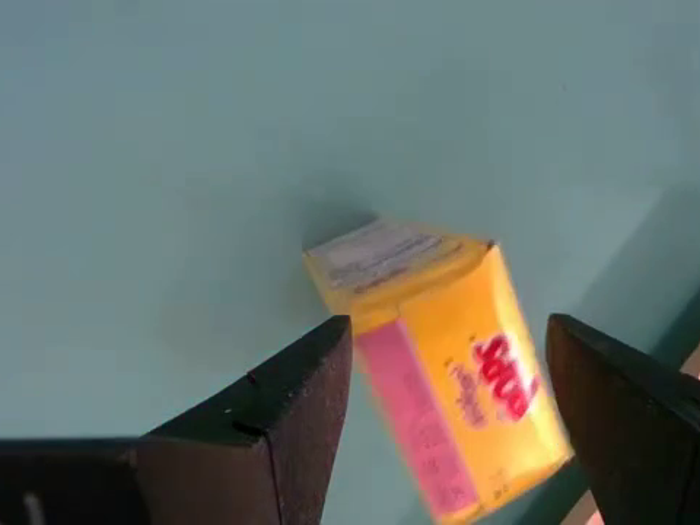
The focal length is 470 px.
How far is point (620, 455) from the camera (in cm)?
7.6
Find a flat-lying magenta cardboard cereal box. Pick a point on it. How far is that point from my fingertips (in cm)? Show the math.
Where the fingertips would meet: at (460, 345), depth ≈ 10.9 cm
Flat-lying magenta cardboard cereal box: at (416, 279), depth ≈ 12.1 cm
Forward = object depth - fingertip depth = 12.1 - 10.9 = 1.2 cm
Right of the fingertips ≈ -1.0 cm
Down from the fingertips ≈ -1.5 cm
Total distance = √(forward² + right² + down²) = √(1.2² + (-1.0)² + (-1.5)²) = 2.2 cm
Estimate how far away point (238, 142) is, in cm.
21.3
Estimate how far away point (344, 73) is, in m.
0.224
